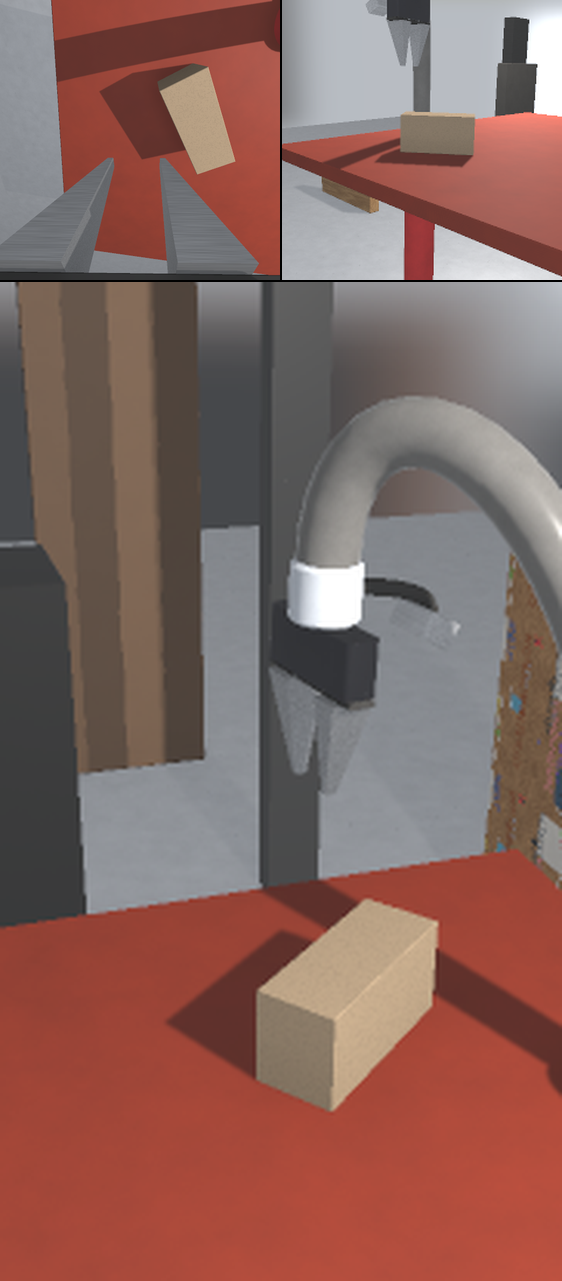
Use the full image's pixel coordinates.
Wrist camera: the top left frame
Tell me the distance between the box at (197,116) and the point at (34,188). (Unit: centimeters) ~168.2 centimeters
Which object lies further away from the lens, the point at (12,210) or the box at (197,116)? the point at (12,210)
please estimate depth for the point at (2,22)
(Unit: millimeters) ~855 millimeters
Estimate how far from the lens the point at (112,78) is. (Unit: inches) ~11.4 inches
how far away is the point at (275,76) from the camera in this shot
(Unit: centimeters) ~26.7 centimeters
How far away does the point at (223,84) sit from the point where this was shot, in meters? ~0.280 meters
